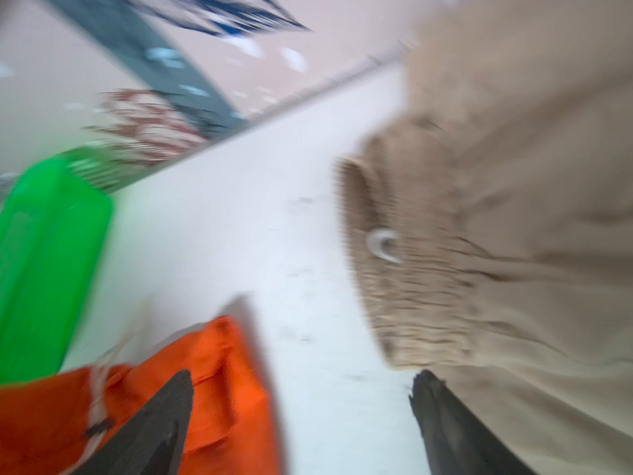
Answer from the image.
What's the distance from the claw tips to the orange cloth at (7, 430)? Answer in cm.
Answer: approximately 33.7 cm
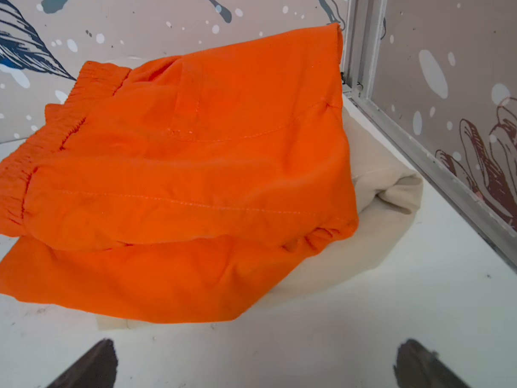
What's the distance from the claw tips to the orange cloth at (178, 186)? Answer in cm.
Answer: approximately 10.4 cm
